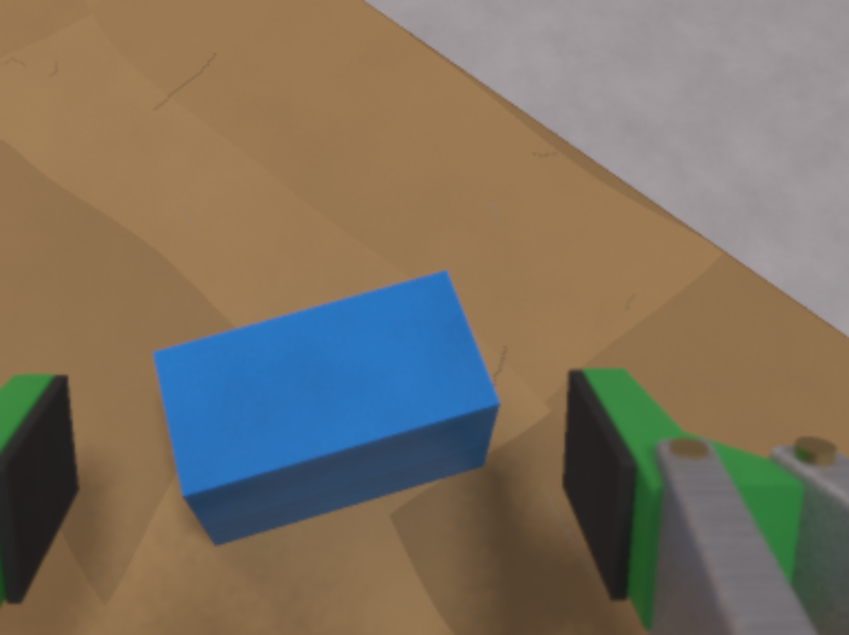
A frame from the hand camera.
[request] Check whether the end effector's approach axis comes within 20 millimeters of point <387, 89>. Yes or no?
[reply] No.
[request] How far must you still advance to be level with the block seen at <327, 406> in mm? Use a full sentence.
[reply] Ignoring sideways offset, the block seen at <327, 406> is ahead of the fingertips along the approach axis by 27 millimeters.
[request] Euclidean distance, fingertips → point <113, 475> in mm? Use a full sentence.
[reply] The distance from the fingertips to point <113, 475> is 81 millimeters.
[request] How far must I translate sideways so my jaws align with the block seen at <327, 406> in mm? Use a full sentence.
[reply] The lateral shift required before the jaws line up with the block seen at <327, 406> is 1 millimeter to the right.
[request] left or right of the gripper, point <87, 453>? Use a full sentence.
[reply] Point <87, 453> lies to the gripper's left.
